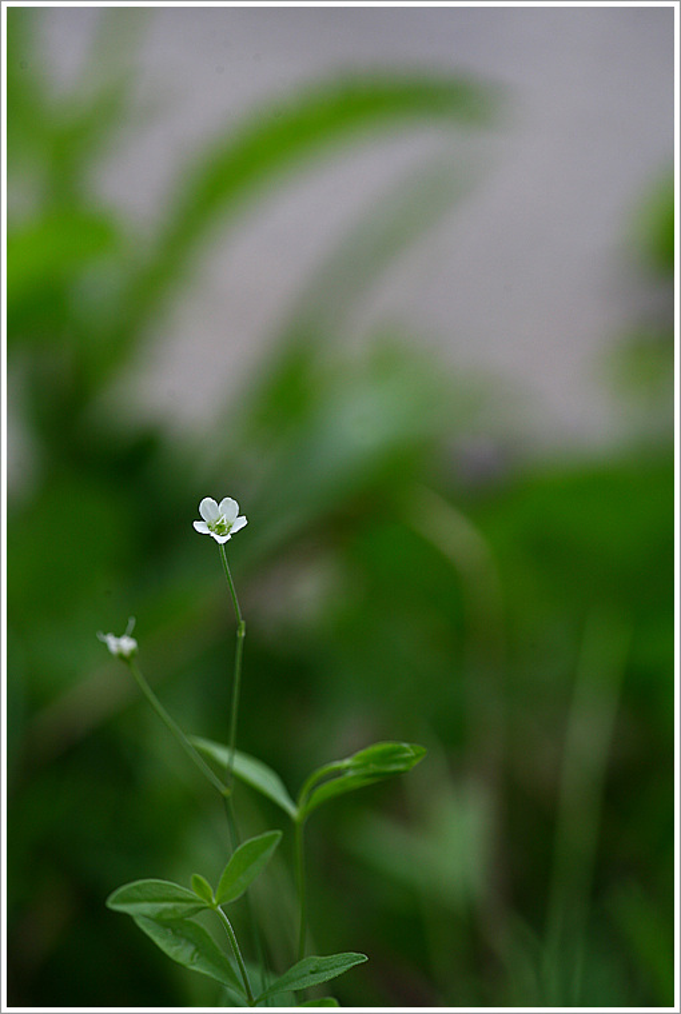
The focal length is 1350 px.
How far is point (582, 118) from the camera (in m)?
0.535
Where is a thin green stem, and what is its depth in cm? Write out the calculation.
Location: (237, 663)
Opposite edges: (220, 543), (231, 781)
Apparent size = √((231 − 220)² + (781 − 543)²) = 238 px
Actual size ≈ 3.4 cm
Distance from the camera = focal length × actual size ÷ apparent size = 1350 × 3.4 ÷ 238 = 19.3 cm
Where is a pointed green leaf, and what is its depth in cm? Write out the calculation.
Location: (282, 156)
Opposite edges: (111, 343), (464, 79)
Apparent size = √((464 − 111)² + (343 − 79)²) = 441 px
Actual size ≈ 13.5 cm
Distance from the camera = focal length × actual size ÷ apparent size = 1350 × 13.5 ÷ 441 = 41.3 cm
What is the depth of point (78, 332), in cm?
46.3
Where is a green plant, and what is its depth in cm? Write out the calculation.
Location: (250, 854)
Opposite edges: (230, 498), (250, 1006)
Apparent size = √((250 − 230)² + (1006 − 498)²) = 508 px
Actual size ≈ 7.2 cm
Distance from the camera = focal length × actual size ÷ apparent size = 1350 × 7.2 ÷ 508 = 19.1 cm
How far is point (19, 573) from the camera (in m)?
0.401
